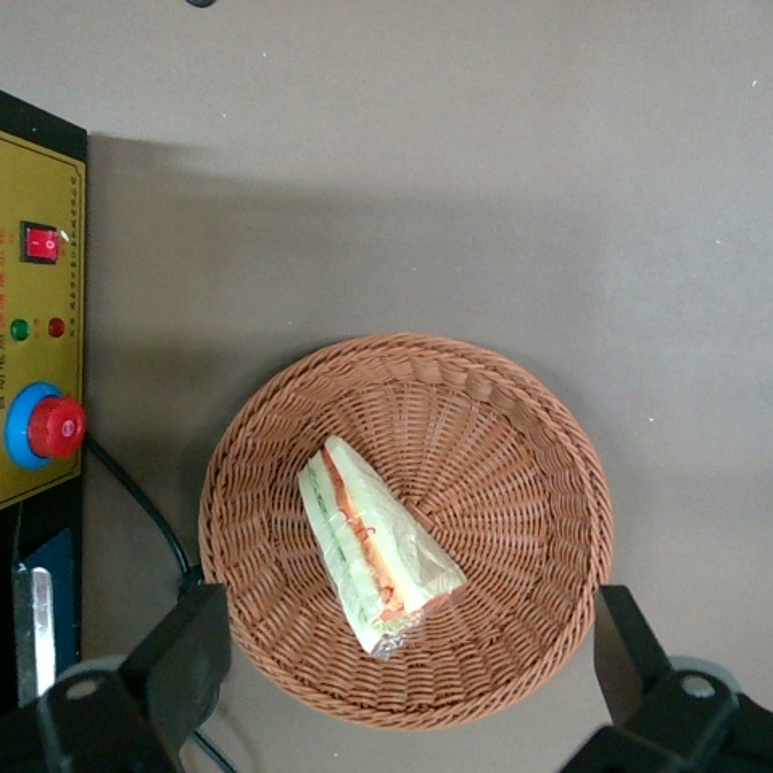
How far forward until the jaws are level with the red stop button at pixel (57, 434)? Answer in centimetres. 24.7
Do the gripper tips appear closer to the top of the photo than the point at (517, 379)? no
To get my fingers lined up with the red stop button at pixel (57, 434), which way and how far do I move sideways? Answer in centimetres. left 25.4
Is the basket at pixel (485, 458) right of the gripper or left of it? right
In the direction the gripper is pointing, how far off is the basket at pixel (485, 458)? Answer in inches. 12.0
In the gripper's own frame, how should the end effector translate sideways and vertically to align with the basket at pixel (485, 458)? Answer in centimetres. right 3.1, down 4.7
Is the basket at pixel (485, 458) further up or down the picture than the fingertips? up
